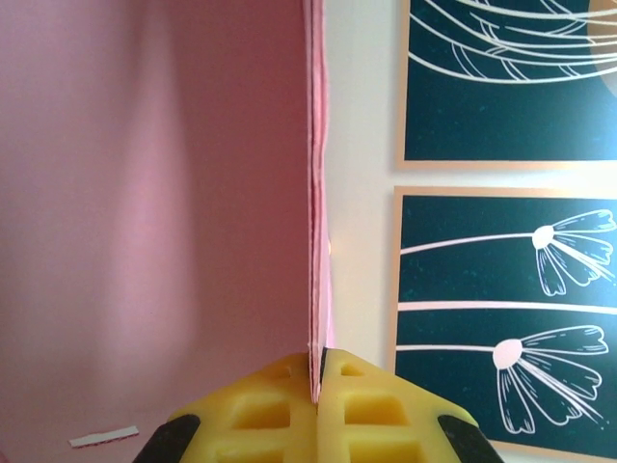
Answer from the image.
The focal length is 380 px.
measured depth of pixel <476, 175>: 46 centimeters
pixel <564, 276> depth value: 45 centimeters
pixel <290, 378> or pixel <506, 172> farther away: pixel <506, 172>
pixel <594, 39> camera distance: 42 centimeters
